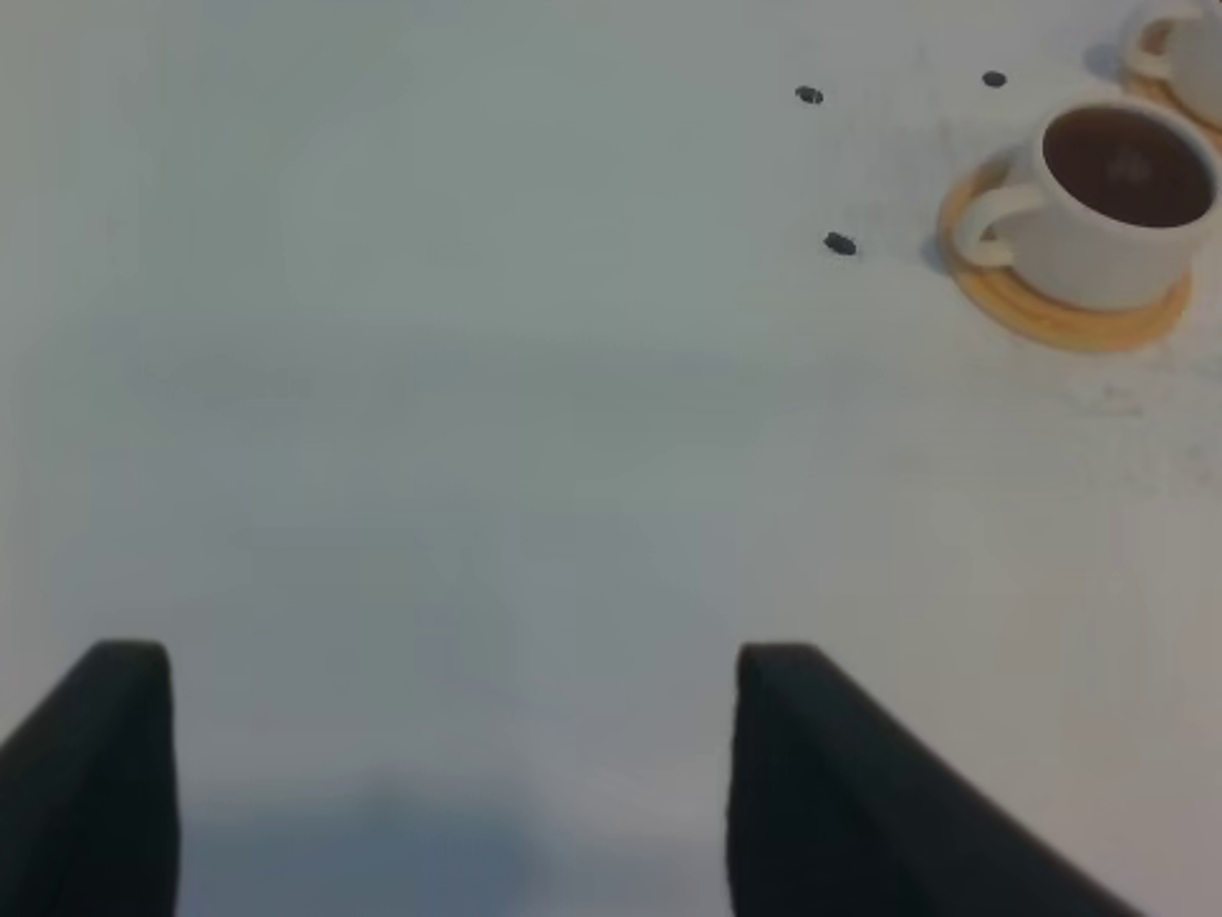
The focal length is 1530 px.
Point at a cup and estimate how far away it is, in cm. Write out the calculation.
Position in the image: (1102, 215)
Opposite edges: (1040, 291), (1164, 112)
Apparent span = sqrt((1164 - 1040)^2 + (291 - 112)^2) = 218 px
Actual span ≈ 5.4 cm
Distance from the camera = focal length * actual span / apparent span = 1530 * 5.4 / 218 = 37.9 cm
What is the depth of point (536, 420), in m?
0.38
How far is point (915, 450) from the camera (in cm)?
38.3
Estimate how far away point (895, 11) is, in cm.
48.7
